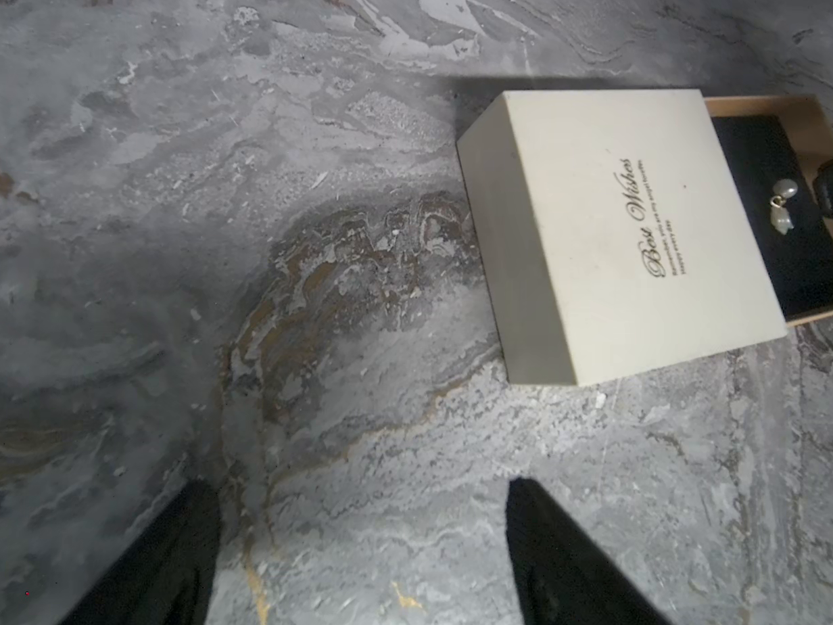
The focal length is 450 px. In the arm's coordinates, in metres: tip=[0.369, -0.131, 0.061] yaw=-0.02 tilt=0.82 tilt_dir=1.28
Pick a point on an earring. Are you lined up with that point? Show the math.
Earring: at (783, 191)
Going straight down, the gripper lands at: (321, 476)
Error right in the image ≈ 0.191 m
Error up in the image ≈ 0.101 m
Image right, in the arm's axes = (cos(yaw), sin(yaw)) = (cos(-0.02), sin(-0.02)) = (1.000, -0.020)
Image up, in the arm's axes = (-sin(yaw), cos(yaw)) = (0.020, 1.000)
Move = error right × image right + error up × image up = 0.191 × (1.000, -0.020) + 0.101 × (0.020, 1.000) = (0.193, 0.097) m
Goal = tip + move = (0.369, -0.131) + (0.193, 0.097) = (0.562, -0.034) m
Length of the move = √(0.193² + 0.097²) = 0.216 m
Lined up (within 0.02 m)? 0.216 ≥ 0.02, so no
